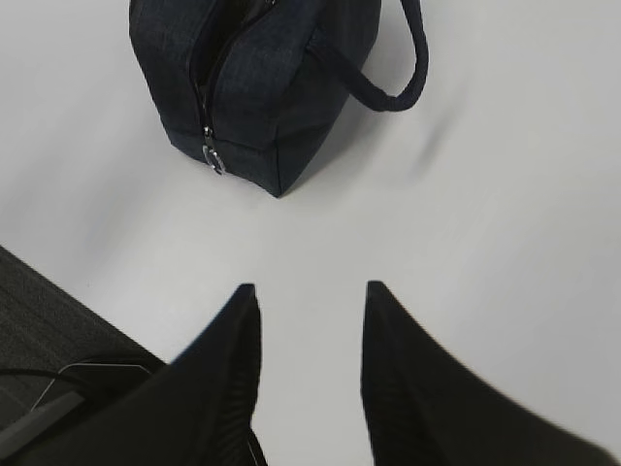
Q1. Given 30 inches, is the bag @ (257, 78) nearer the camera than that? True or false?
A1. True

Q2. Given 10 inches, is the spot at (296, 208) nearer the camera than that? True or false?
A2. False

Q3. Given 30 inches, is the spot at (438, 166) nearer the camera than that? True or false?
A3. True

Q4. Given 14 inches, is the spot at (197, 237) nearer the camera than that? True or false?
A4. False

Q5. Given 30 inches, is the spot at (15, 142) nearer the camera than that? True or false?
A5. True

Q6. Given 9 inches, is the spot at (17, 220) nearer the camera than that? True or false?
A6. False

